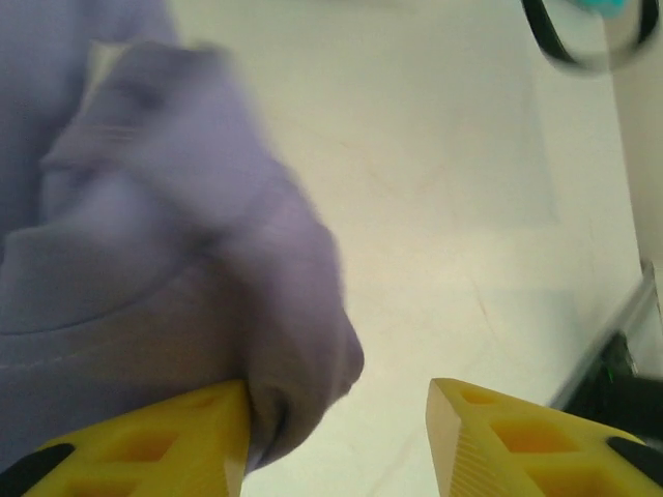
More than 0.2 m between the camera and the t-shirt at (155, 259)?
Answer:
no
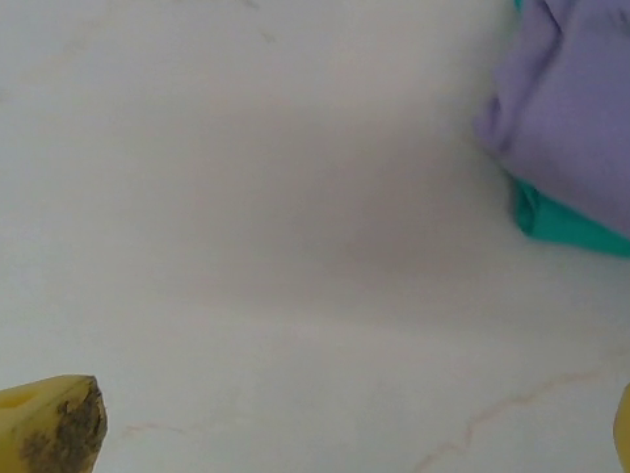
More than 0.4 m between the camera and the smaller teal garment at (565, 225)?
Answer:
no
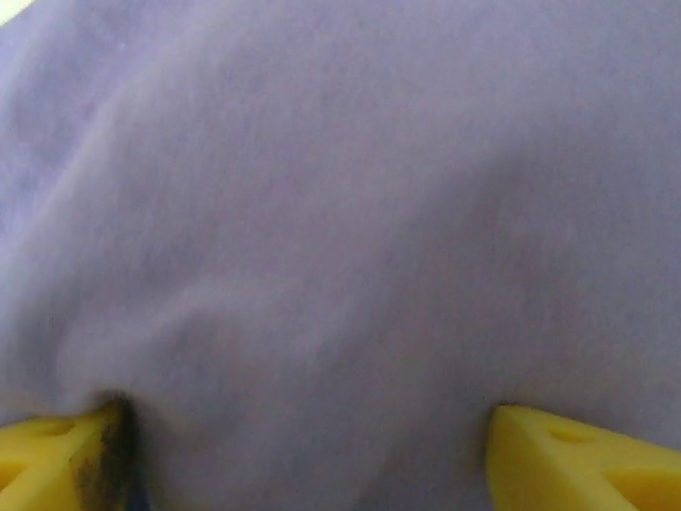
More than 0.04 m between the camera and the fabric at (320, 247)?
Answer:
yes
